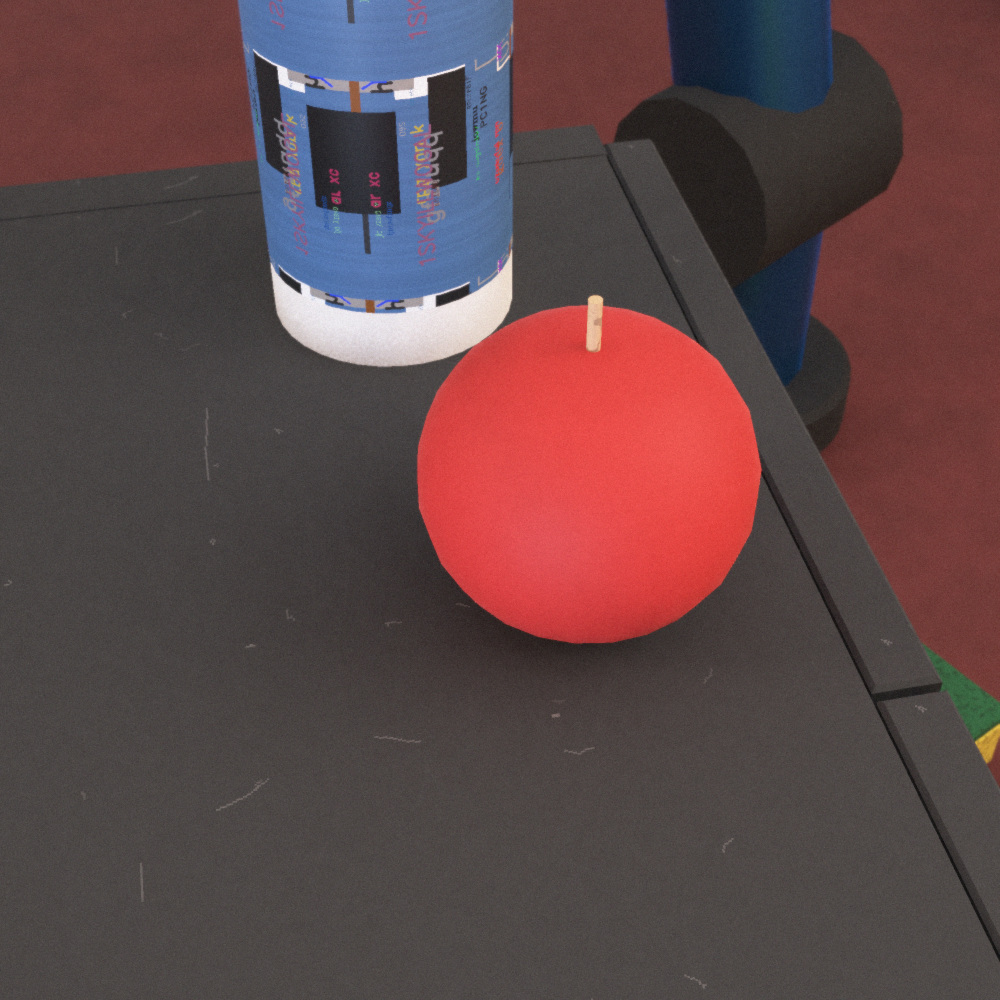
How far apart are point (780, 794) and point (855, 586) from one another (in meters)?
0.054

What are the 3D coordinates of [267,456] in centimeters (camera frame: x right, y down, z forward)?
(-5.0, -0.9, 33.7)

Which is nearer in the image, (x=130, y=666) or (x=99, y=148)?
(x=130, y=666)

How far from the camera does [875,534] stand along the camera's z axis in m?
0.791

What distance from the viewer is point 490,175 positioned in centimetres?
34.0

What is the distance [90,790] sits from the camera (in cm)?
27.2

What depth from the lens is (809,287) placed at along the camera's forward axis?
79.2 cm

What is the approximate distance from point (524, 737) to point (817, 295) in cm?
70.9

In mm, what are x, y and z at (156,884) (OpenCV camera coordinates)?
(-57, 64, 258)

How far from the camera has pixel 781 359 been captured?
2.650 feet

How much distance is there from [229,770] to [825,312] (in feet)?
2.350

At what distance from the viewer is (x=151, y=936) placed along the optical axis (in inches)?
9.89

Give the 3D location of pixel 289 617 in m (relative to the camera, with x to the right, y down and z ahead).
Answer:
(-0.041, 0.023, 0.302)

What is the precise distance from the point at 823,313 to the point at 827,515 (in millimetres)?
630

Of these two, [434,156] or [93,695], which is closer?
[93,695]

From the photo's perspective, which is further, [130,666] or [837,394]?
[837,394]

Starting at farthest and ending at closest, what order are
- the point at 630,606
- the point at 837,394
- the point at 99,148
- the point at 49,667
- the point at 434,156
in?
the point at 99,148, the point at 837,394, the point at 434,156, the point at 49,667, the point at 630,606

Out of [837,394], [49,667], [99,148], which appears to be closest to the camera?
[49,667]

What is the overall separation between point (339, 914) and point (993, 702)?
1.558ft

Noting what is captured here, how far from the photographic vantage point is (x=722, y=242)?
0.731 m

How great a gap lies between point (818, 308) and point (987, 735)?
346 mm

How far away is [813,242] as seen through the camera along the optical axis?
76.9cm

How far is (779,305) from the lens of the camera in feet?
2.559
